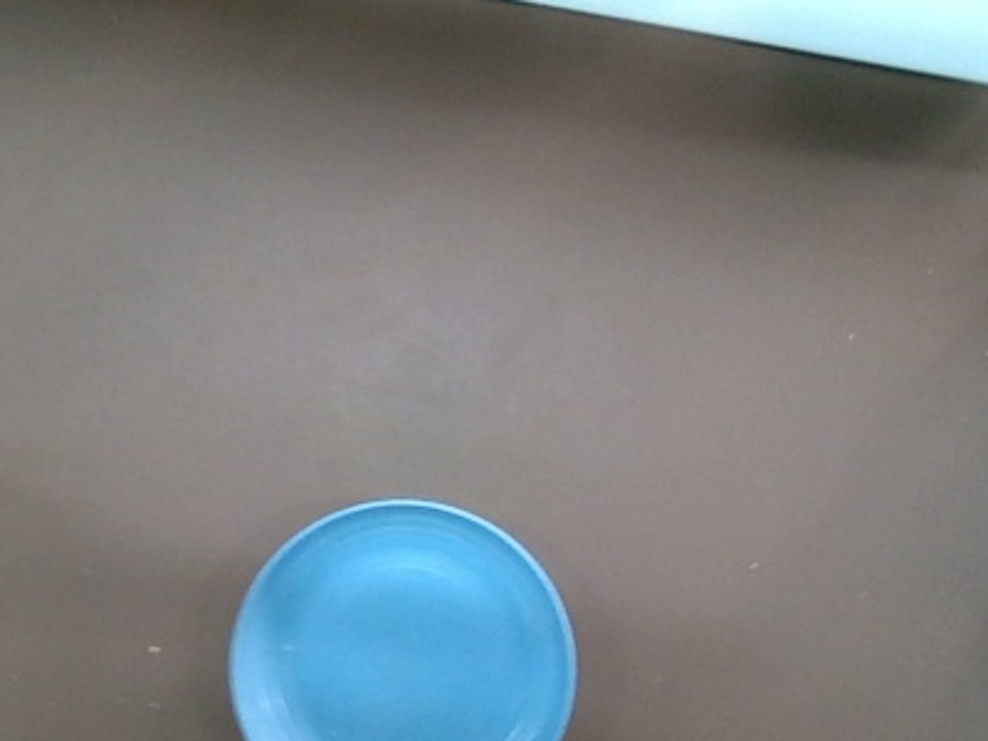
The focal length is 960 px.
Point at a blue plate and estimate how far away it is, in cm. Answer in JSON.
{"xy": [403, 655], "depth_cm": 57.2}
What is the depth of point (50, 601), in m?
0.575
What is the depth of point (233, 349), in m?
0.570
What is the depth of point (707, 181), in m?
0.569
